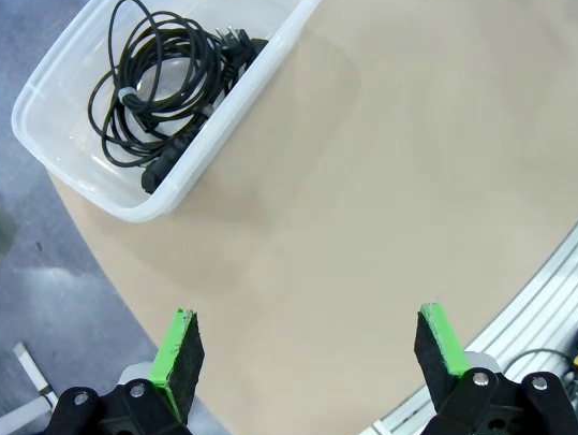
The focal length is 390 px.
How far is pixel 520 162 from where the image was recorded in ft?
1.48

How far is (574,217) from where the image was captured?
1.456 feet

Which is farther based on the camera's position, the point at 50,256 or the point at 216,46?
the point at 50,256

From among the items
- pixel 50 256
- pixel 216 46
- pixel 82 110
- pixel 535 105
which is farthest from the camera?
pixel 50 256

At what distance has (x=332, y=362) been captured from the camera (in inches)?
16.31

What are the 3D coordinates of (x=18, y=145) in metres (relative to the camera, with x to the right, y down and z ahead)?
(-1.142, -0.299, 1.343)

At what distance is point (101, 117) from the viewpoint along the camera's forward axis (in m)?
0.42

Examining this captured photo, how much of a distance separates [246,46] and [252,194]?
6.55 inches

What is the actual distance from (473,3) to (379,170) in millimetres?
322

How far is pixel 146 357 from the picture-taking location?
126.0 cm

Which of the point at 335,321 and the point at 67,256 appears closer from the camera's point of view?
the point at 335,321

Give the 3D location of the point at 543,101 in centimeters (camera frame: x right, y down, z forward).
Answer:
(36.9, -17.0, 46.4)

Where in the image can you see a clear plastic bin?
[272, 46]

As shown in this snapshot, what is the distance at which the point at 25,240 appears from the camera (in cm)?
129.8

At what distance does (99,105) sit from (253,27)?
21.5cm

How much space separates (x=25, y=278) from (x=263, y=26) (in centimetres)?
139.2

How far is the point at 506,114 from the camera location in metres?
0.46

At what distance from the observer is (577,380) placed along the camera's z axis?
0.53 m
